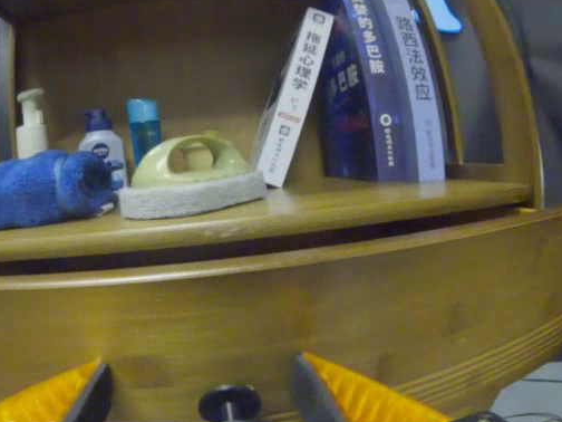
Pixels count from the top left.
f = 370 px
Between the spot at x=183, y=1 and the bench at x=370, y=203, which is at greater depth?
The spot at x=183, y=1.
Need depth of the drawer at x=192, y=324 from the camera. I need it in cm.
13.5 centimeters.
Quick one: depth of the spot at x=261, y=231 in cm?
19.9 centimeters.
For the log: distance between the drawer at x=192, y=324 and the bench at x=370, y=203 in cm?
13.9 centimeters.
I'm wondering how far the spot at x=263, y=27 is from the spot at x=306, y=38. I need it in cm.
20.1 centimeters.
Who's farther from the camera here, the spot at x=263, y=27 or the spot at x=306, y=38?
The spot at x=263, y=27.
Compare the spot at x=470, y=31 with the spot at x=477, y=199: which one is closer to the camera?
The spot at x=477, y=199.
